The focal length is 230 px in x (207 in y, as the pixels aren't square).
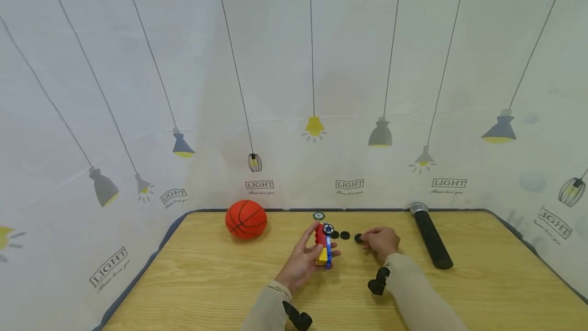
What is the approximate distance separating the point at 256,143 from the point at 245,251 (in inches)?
13.56

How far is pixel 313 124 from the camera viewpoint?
63.2 cm

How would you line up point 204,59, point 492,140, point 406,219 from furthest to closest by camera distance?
point 406,219, point 492,140, point 204,59

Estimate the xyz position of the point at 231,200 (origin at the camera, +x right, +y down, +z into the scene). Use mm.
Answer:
(-214, 130, 790)

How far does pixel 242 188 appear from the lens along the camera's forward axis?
765 millimetres

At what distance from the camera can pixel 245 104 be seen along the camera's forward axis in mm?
618

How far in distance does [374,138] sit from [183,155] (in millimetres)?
559

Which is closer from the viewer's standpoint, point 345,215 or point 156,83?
point 156,83

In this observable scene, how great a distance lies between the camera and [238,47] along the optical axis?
1.775ft

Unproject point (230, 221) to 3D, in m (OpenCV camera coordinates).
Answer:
(-0.177, 0.171, 0.644)

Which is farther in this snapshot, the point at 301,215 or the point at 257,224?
the point at 301,215

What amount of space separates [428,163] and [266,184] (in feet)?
1.618

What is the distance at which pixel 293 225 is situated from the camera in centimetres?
73.1

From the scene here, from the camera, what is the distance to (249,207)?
66.6cm

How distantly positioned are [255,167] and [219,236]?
25.7cm

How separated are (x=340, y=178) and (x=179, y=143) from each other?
0.493 m

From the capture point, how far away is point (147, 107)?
59.4 centimetres

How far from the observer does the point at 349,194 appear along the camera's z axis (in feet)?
2.420

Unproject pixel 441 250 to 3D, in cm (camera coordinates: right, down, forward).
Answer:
(36.8, 23.3, 57.2)

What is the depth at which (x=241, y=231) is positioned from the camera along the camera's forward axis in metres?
0.632

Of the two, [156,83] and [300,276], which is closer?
[300,276]

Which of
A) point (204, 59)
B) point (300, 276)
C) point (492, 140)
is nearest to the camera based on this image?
point (300, 276)

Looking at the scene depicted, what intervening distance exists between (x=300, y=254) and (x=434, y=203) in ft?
1.605
